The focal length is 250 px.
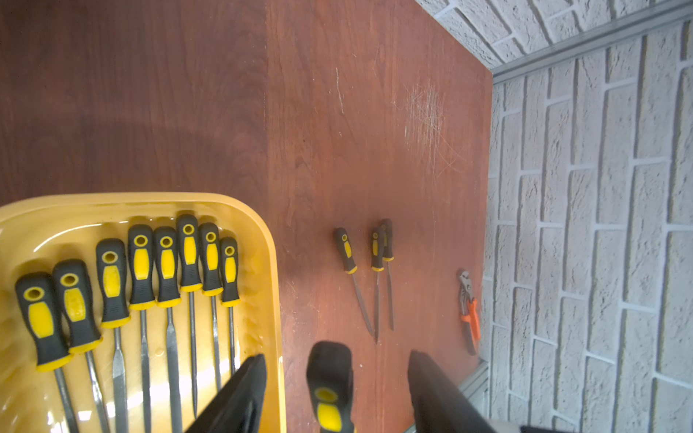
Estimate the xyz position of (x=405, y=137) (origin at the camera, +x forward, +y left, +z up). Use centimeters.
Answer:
(42.0, -9.9, 12.4)

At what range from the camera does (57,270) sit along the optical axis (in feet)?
0.513

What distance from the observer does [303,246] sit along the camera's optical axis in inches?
11.73

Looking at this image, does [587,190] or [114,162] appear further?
[587,190]

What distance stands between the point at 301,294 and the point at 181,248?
0.467 feet

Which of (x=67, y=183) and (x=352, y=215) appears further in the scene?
(x=352, y=215)

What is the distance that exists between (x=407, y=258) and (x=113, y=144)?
399mm

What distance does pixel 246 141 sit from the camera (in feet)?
0.823

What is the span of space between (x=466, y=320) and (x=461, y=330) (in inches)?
1.06

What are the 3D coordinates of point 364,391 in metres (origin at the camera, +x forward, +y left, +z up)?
(0.374, -0.028, -0.253)

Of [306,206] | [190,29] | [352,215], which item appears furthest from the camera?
[352,215]

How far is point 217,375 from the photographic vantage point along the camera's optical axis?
234 mm

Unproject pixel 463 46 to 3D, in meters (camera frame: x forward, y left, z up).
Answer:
(0.545, -0.252, 0.344)

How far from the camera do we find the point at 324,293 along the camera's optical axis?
0.320 metres

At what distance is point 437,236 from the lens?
0.497 meters

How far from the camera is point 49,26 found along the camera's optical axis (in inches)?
6.52

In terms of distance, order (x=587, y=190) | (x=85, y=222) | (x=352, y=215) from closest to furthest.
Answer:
1. (x=85, y=222)
2. (x=352, y=215)
3. (x=587, y=190)

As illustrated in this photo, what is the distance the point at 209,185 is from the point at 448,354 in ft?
1.885

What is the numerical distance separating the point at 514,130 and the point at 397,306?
21.48 inches

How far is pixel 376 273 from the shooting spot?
0.383 m

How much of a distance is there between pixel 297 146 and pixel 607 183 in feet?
2.130

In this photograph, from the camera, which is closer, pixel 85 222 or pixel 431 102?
pixel 85 222

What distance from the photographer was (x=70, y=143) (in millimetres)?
172
